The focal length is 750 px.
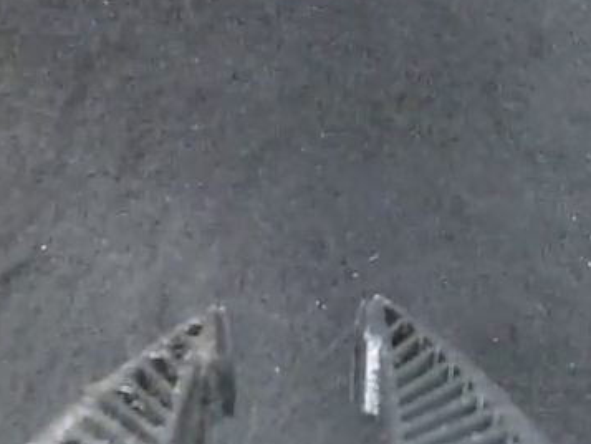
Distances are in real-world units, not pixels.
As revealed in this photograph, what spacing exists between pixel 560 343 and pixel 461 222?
0.118 ft

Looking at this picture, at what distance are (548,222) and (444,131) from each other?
0.033m

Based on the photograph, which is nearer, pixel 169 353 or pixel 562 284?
pixel 169 353

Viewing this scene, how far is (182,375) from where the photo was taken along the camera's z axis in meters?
0.113

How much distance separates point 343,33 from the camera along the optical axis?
7.56 inches

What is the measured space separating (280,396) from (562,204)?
82 mm

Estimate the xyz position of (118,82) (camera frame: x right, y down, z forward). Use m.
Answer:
(-0.044, -0.034, 0.185)

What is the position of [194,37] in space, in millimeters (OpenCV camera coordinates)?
(-25, -46, 189)

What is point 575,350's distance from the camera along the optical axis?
175 millimetres

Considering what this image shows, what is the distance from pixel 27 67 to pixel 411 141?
3.78 inches

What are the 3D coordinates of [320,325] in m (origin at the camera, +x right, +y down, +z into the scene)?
(0.006, 0.024, 0.173)

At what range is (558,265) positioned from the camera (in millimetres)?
179

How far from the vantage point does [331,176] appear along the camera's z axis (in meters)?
0.182

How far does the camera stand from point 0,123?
18.1 cm

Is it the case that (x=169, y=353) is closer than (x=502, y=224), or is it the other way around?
(x=169, y=353)

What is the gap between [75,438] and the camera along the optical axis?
0.320 ft

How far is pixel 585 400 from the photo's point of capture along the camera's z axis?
0.564ft

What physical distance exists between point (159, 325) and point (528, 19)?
0.121m

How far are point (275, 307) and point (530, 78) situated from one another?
0.087m

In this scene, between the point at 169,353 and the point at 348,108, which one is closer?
the point at 169,353

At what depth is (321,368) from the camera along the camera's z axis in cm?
17.1
